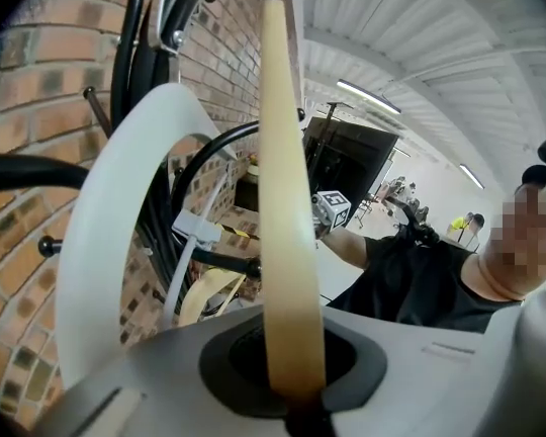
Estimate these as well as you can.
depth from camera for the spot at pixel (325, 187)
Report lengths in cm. 114.3 centimeters
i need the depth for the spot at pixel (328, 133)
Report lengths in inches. 45.4 inches
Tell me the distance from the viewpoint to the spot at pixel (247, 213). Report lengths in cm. 120.1 centimeters
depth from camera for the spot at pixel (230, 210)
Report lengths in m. 1.174 meters
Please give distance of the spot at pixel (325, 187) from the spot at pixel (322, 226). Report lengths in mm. 885 millimeters
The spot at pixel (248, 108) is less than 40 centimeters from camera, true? nope
